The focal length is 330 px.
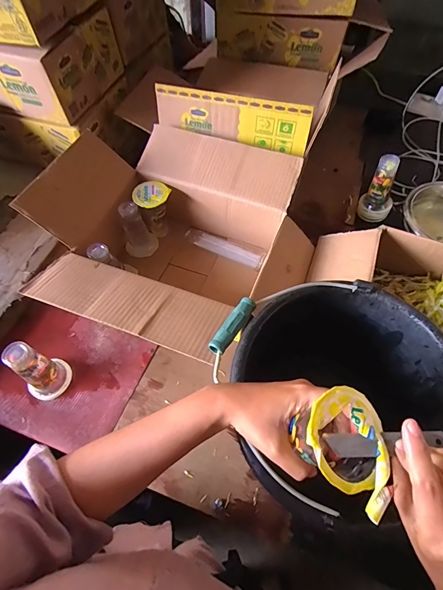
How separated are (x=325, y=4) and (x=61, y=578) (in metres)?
1.129

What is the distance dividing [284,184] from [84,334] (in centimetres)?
49.4

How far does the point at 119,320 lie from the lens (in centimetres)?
48.4

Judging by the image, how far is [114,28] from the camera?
763mm

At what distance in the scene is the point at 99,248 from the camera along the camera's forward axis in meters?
0.602

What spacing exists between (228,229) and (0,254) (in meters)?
0.493

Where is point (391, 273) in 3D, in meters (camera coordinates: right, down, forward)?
(0.356, -0.046, 0.690)

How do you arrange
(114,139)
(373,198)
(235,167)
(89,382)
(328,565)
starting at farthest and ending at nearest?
1. (328,565)
2. (114,139)
3. (373,198)
4. (235,167)
5. (89,382)

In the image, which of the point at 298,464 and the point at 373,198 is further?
the point at 373,198

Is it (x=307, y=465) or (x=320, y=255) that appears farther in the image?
(x=320, y=255)

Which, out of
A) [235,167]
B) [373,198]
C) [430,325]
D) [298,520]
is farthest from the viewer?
[373,198]

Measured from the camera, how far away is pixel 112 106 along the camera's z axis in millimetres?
821

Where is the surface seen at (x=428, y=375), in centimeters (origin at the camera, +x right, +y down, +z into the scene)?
(26.3, 10.2, 41.8)

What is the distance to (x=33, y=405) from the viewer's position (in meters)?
0.575

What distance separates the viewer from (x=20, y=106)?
739 mm

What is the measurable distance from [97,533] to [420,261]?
668 mm

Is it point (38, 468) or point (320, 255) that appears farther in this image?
point (320, 255)

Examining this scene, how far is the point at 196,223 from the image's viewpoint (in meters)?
0.755

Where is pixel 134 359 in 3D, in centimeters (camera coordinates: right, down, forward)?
(-16.3, 12.1, 61.9)

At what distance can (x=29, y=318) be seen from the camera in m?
0.662

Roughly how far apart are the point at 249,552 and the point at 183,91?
1.299m

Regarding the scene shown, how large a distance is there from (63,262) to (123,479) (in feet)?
1.308

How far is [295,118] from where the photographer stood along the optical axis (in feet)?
2.154
